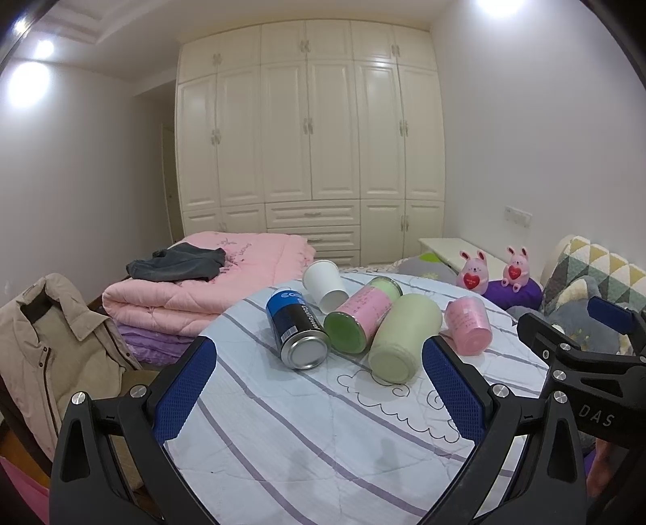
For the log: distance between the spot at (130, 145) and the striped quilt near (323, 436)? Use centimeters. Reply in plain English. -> A straight line from the spot at (130, 145) to the striped quilt near (323, 436) would be 344.6 cm long.
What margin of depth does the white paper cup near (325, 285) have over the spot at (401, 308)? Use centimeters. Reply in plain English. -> The difference in camera distance, the white paper cup near (325, 285) minus the spot at (401, 308), is 10.8 cm.
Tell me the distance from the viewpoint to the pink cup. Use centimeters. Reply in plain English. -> The z-distance from the camera to the pink cup is 27.8 cm.
